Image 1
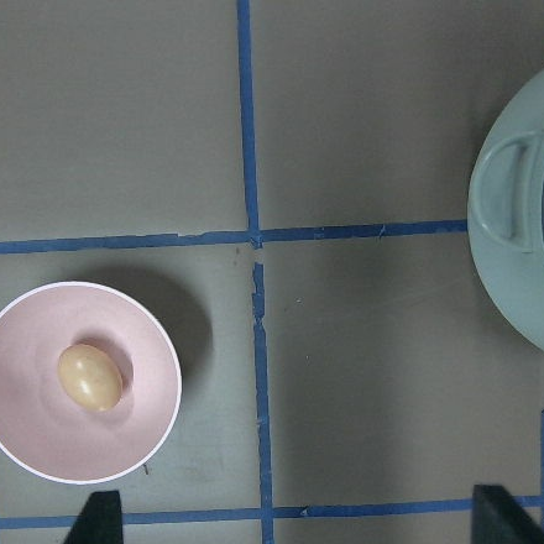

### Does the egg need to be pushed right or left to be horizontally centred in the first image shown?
right

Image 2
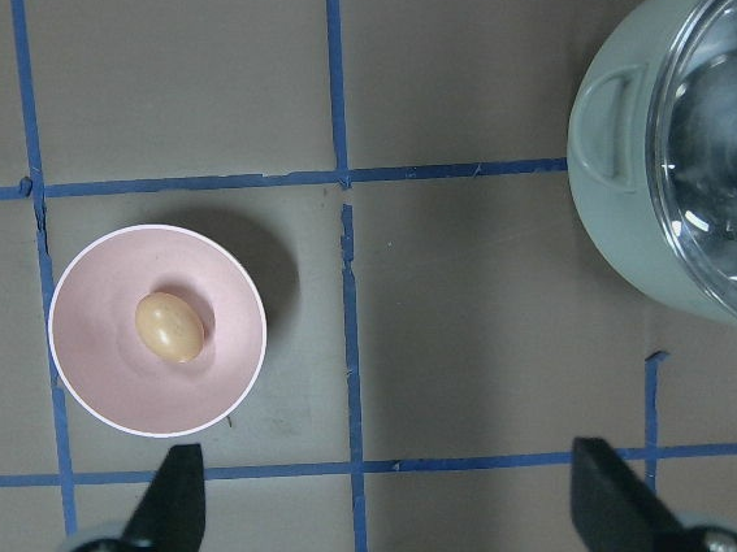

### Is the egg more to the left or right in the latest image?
left

